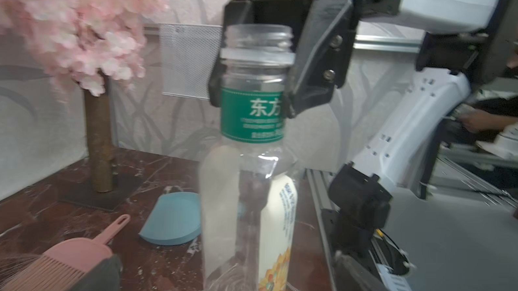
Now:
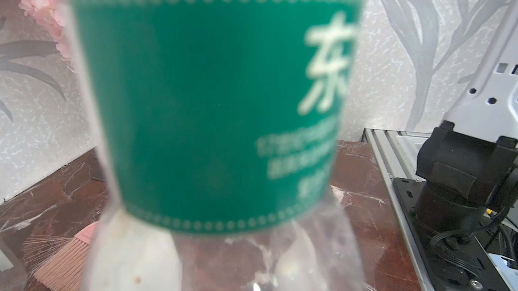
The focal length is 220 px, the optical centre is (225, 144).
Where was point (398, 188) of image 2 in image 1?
[325, 217]
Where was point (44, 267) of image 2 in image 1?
[11, 283]
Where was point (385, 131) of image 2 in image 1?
[320, 171]
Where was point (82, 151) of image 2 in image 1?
[47, 173]
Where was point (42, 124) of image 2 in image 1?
[11, 144]
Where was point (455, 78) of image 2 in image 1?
[365, 135]
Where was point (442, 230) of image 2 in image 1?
[346, 246]
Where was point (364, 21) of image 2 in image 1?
hidden
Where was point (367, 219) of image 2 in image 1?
[300, 240]
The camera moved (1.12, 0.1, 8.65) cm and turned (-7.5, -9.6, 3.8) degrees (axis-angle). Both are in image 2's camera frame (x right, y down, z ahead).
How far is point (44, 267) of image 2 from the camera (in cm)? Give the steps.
Same point in image 1: (11, 283)
Lens distortion: small, but non-square pixels can throw off triangulation
Estimated depth ≈ 30.9 cm
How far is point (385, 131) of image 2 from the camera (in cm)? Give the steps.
Same point in image 1: (320, 171)
Lens distortion: small
Without the rotation = (320, 171) rotated by (7.5, 9.6, -3.8) degrees = (368, 135)
Parallax in x = 368 - 385 = -17 px
Pixels from centre = 368 - 225 = 143 px
Depth = (focal length × move right - pixels from centre × move ahead) / parallax = (220 × 1.12 - 143 × 8.65) / (-17) = (246.4 - 1236.95) / (-17) = -990.55 / (-17) = 58.3 cm
